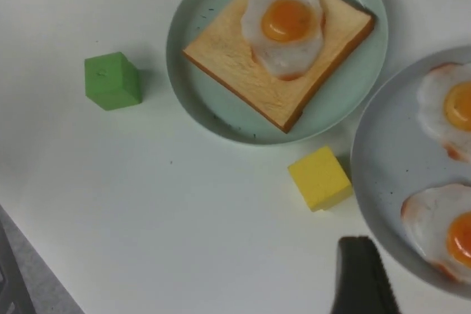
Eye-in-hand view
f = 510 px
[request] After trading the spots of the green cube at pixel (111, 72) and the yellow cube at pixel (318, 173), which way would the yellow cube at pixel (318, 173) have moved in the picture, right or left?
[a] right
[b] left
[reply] b
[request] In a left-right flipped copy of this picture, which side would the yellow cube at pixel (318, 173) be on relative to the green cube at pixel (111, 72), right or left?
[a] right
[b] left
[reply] b
